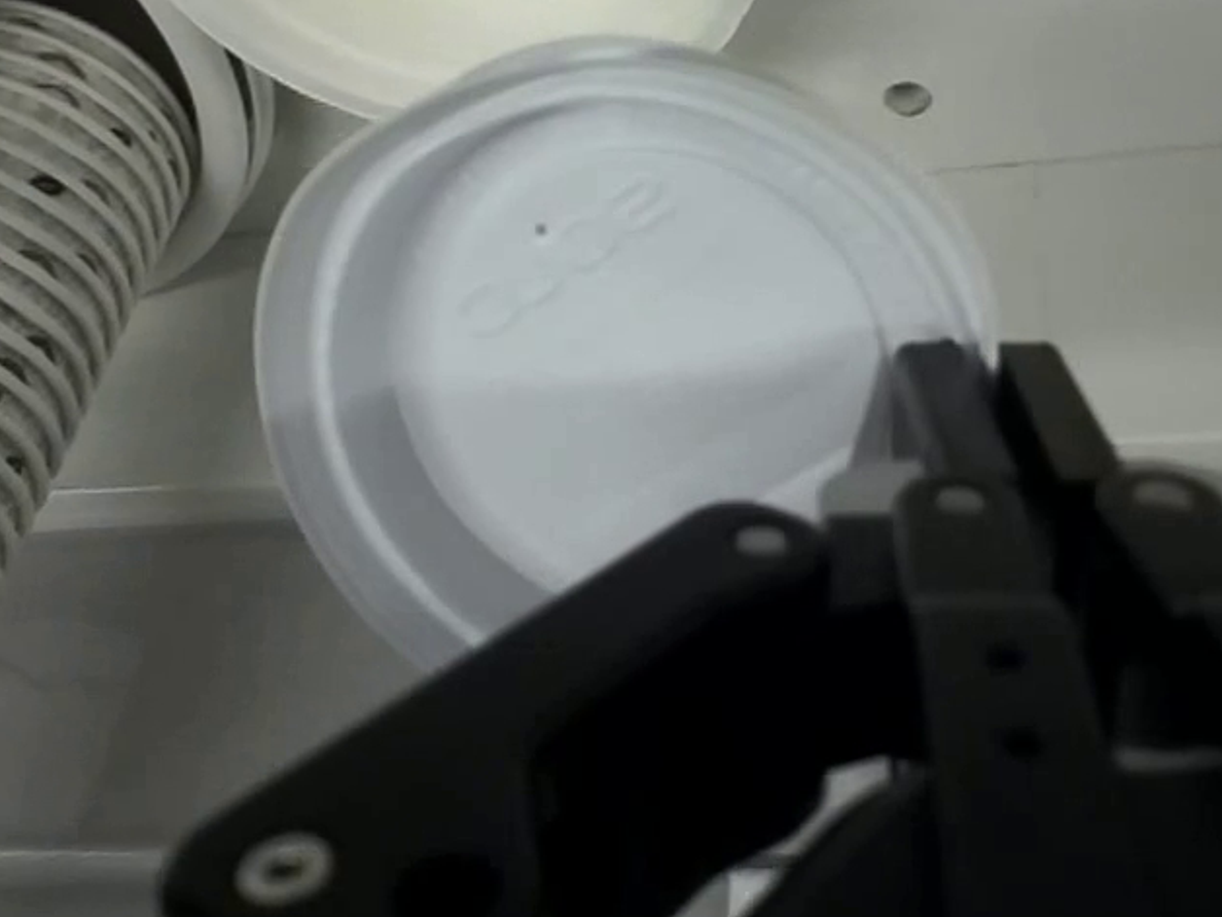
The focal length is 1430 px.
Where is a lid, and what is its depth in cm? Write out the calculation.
Pixel: (606, 267)
Opposite edges: (269, 442), (922, 179)
Size in pixels = sqrt((922 - 269)^2 + (442 - 179)^2) = 704 px
Real size ≈ 9.5 cm
Depth = focal length * real size / size in pixels = 1430 * 9.5 / 704 = 19.3 cm
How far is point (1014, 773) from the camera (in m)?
0.086
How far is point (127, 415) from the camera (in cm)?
45.9
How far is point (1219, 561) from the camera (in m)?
0.115
